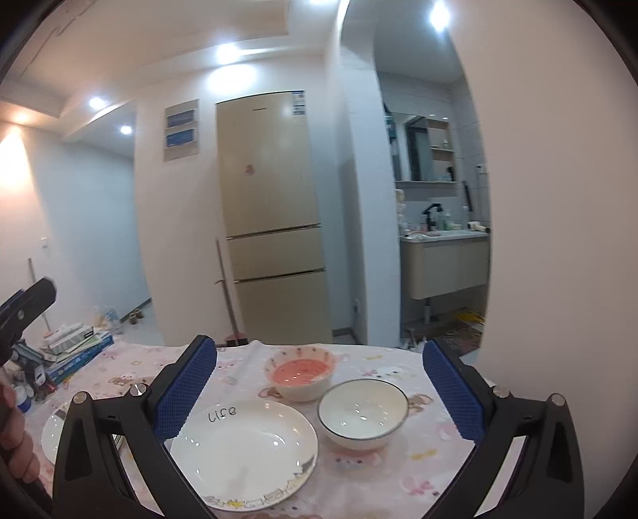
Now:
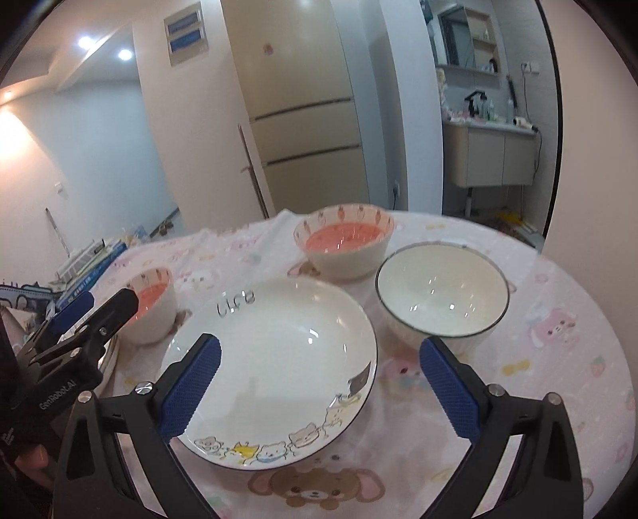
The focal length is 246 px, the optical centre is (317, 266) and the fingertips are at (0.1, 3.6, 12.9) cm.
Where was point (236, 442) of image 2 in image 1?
[228, 499]
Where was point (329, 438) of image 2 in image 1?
[288, 494]
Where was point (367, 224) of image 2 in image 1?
[318, 361]
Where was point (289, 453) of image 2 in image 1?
[265, 504]
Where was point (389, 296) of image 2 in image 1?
[326, 417]
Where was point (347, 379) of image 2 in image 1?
[300, 464]
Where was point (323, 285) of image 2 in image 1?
[284, 406]
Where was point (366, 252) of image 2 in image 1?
[315, 386]
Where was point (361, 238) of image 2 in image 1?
[313, 372]
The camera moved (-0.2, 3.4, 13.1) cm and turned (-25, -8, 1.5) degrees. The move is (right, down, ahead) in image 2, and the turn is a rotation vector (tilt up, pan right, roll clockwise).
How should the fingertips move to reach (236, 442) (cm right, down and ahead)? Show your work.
Match in image 1: (228, 499)
Lens distortion: too large to triangulate
Depth by eye ≈ 14.7 cm
Right of the camera ≈ -6.3 cm
Down from the camera ≈ 13.7 cm
Offset = (right, down, depth) − fingertips = (-6.3, 13.7, 14.7) − (0.1, 3.6, 12.9) = (-6.4, 10.1, 1.8) cm
Would closing now pinch that exact spot? no
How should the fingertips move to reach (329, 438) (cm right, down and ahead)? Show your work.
Match in image 1: (288, 494)
Lens distortion: too large to triangulate
Depth by eye ≈ 12.7 cm
Right of the camera ≈ 0.8 cm
Down from the camera ≈ 10.8 cm
Offset = (right, down, depth) − fingertips = (0.8, 10.8, 12.7) − (0.1, 3.6, 12.9) = (0.7, 7.2, -0.2) cm
Would closing now pinch that exact spot? no
